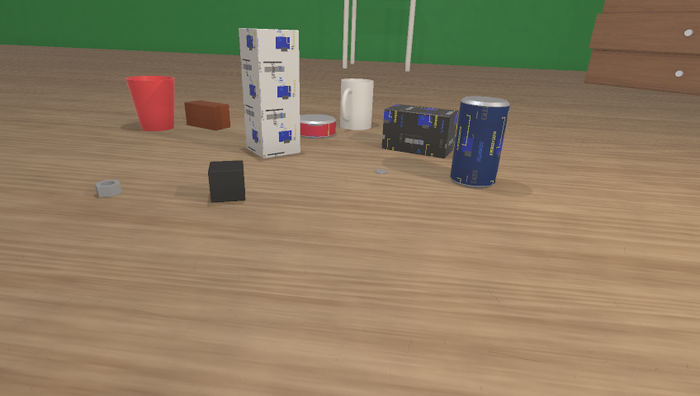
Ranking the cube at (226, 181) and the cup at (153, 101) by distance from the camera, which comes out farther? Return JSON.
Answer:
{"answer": "cup"}
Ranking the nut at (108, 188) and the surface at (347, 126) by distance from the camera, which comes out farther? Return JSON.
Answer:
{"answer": "surface at (347, 126)"}
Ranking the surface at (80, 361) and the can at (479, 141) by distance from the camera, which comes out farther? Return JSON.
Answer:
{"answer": "can at (479, 141)"}
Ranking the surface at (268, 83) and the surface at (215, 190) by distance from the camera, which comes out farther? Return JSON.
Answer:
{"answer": "surface at (268, 83)"}
